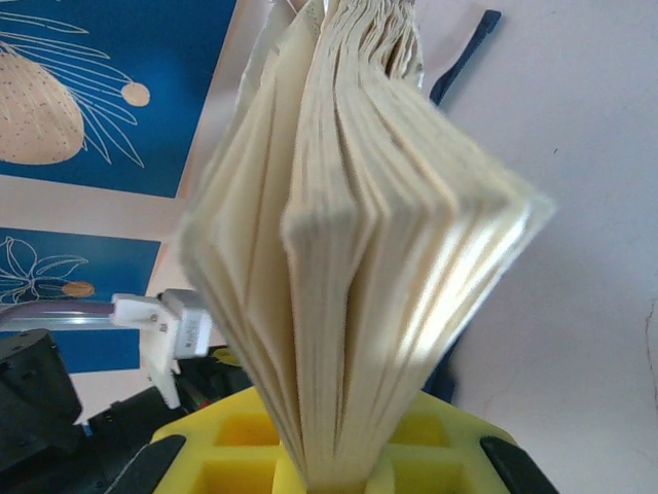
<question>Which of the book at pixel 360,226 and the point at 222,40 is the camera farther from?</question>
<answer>point at 222,40</answer>
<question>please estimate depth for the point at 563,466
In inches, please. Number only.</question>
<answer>9.4</answer>
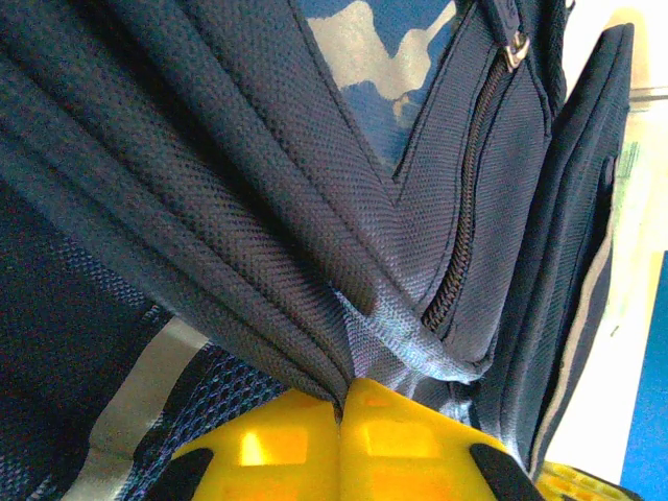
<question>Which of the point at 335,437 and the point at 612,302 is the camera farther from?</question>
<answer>point at 612,302</answer>
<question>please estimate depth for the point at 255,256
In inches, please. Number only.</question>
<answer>2.9</answer>
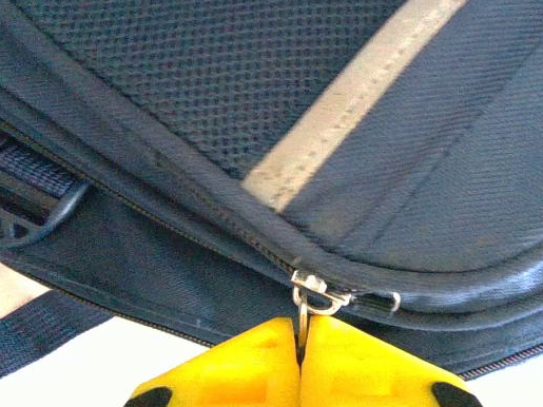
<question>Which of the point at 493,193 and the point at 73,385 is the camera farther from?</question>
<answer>point at 73,385</answer>
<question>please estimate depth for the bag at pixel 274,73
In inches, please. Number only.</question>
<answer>3.7</answer>
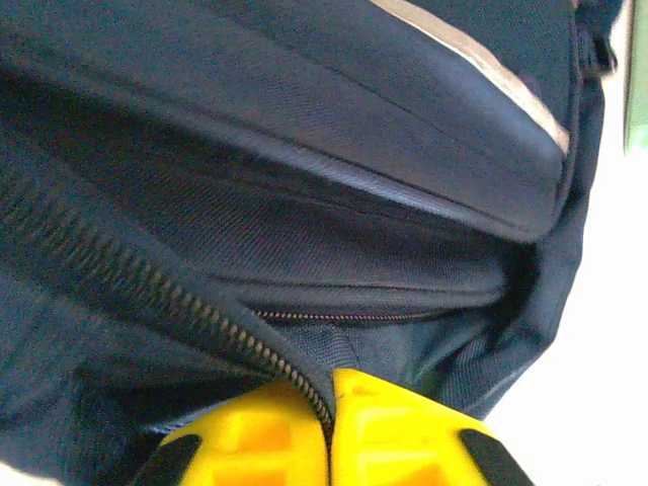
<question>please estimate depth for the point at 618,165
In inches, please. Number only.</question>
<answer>16.0</answer>
